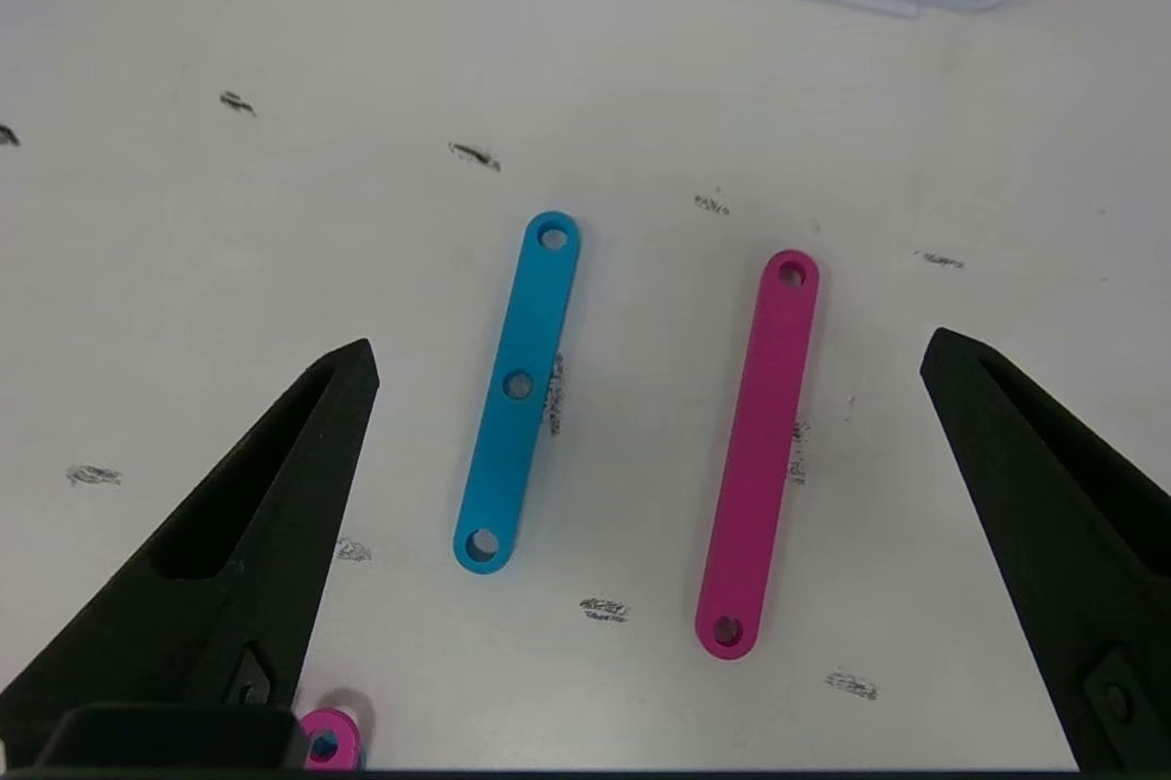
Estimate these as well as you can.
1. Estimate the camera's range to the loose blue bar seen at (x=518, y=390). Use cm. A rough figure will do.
Around 23 cm
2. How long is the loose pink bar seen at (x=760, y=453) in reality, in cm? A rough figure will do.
Around 13 cm
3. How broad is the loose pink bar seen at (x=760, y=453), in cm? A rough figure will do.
Around 2 cm
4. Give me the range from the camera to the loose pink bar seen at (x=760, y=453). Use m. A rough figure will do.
Around 0.22 m
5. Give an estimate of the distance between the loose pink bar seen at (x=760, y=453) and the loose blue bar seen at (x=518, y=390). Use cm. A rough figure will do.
Around 8 cm
